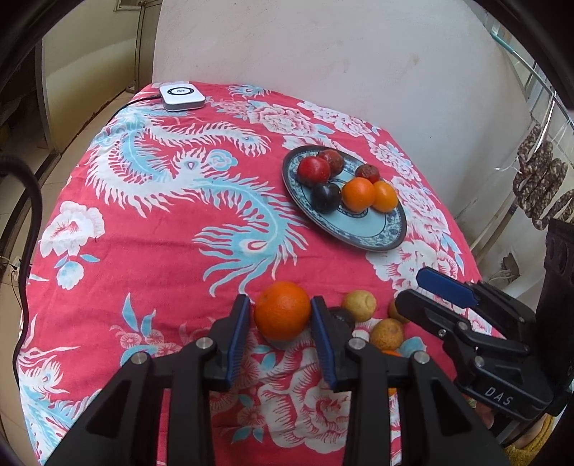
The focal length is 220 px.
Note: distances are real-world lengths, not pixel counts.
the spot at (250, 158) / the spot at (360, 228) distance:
13.1 cm
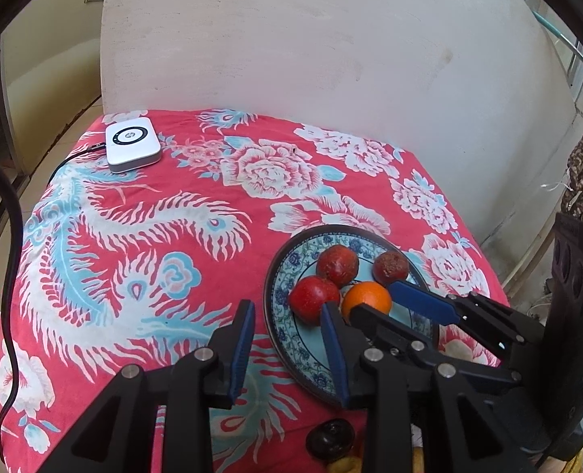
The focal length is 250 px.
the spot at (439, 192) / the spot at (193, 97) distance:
42.2 cm
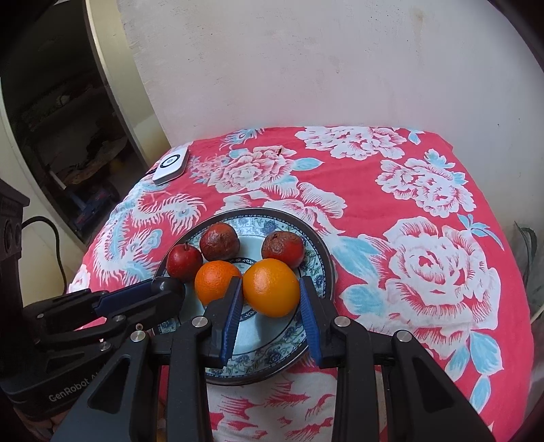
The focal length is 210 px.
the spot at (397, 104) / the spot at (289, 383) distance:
38.8 cm
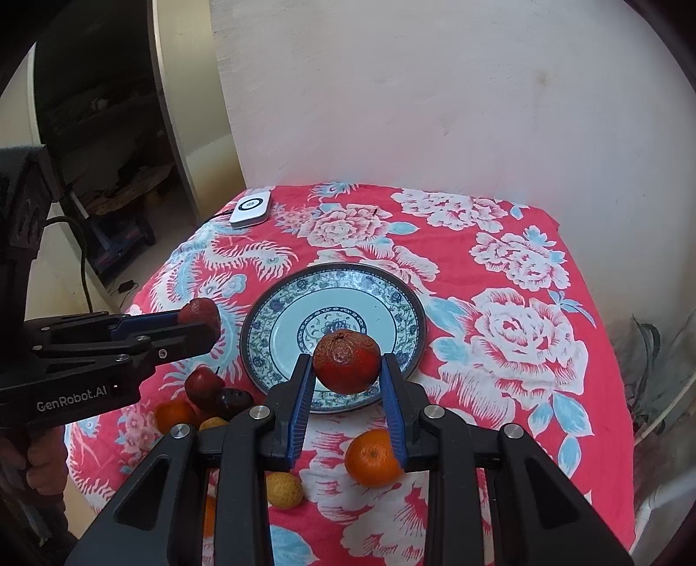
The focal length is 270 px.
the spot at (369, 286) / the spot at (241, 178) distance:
163.1 cm
